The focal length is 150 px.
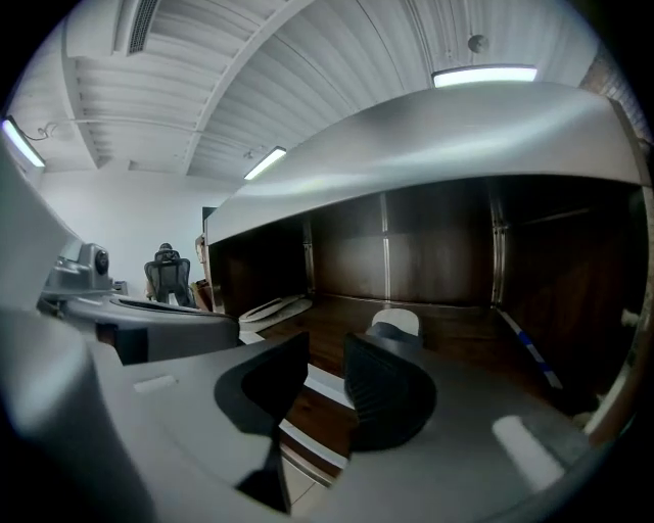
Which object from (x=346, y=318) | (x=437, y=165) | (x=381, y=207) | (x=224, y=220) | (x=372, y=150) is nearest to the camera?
(x=437, y=165)

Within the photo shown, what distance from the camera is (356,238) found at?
580 mm

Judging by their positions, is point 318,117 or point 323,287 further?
point 318,117

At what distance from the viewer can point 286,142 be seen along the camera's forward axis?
2.329 meters

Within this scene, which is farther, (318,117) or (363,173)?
(318,117)

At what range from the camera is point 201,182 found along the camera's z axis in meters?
2.506

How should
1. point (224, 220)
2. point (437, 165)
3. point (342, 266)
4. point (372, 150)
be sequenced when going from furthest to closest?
point (342, 266), point (224, 220), point (372, 150), point (437, 165)

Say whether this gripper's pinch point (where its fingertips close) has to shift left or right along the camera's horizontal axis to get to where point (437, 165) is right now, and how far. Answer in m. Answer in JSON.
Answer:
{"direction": "right", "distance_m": 0.079}

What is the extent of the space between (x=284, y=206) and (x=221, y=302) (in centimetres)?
40.5

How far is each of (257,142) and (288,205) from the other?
118.42 inches

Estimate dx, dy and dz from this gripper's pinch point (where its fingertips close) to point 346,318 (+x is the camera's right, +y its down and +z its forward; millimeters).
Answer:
(72, 117, 307)

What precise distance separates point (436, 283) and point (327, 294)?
1.390ft

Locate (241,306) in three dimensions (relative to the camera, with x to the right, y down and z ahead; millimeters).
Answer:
(-267, 160, 454)

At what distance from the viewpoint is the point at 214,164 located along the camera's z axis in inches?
96.82

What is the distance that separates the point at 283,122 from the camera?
1.820 meters

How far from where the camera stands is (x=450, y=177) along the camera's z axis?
0.073 metres

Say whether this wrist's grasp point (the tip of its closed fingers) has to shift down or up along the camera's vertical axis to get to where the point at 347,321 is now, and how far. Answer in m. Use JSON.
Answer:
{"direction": "down", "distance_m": 0.118}

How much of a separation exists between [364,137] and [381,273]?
0.484 m

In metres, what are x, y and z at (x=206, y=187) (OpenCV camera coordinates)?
(-2.446, -1.476, 2.602)

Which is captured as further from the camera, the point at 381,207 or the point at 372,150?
the point at 381,207

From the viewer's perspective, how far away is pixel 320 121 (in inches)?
74.57

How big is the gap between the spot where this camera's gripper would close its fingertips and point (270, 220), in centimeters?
13.8

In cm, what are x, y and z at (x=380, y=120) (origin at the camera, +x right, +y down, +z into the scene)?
(4.3, -10.4, 8.8)

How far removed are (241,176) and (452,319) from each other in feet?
13.799

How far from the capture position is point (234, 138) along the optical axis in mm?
1925

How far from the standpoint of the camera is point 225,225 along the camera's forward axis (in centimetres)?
27.9

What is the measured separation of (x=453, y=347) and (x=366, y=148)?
346mm
